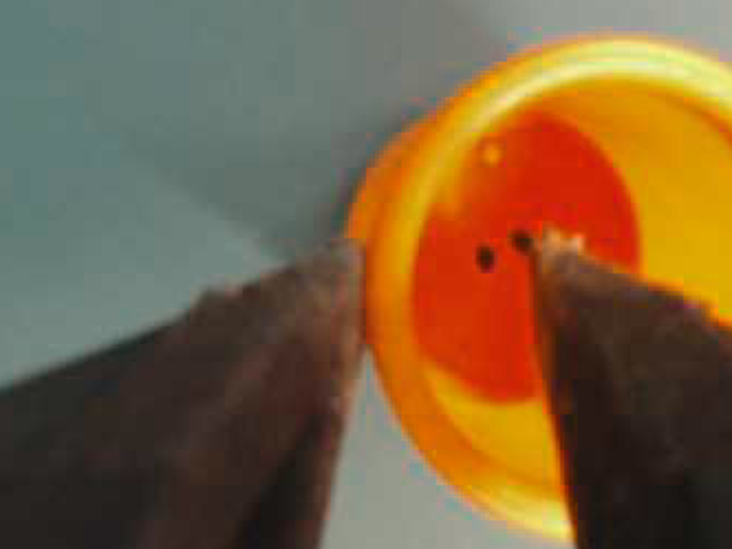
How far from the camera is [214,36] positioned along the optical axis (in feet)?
0.721

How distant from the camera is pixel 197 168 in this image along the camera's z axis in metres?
0.221

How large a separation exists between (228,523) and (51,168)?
0.122m

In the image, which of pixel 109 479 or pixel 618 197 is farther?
pixel 618 197

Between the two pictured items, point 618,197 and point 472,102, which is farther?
point 618,197

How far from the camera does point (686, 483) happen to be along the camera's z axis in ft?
0.318

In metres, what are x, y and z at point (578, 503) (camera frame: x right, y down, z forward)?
(0.022, 0.024, 0.144)

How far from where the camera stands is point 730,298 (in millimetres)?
194

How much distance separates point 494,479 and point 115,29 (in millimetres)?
97

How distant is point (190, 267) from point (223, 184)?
0.014m

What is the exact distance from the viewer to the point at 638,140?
0.657 ft

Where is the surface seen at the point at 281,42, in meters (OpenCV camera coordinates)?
(-0.013, -0.037, 0.221)

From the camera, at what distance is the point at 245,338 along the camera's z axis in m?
0.124

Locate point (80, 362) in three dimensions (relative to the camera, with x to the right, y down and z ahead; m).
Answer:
(-0.024, 0.007, 0.118)

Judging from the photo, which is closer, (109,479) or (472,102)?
(109,479)

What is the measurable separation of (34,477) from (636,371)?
0.050 metres

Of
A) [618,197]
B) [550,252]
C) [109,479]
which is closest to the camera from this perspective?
[109,479]

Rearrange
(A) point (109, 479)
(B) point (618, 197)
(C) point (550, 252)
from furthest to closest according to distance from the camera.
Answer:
(B) point (618, 197) > (C) point (550, 252) > (A) point (109, 479)

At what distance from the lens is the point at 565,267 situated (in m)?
0.151

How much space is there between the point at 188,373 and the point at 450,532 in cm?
12.5

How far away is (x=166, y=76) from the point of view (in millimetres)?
219

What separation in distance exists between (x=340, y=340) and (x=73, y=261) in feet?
0.271

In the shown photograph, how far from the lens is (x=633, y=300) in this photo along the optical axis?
0.443 ft
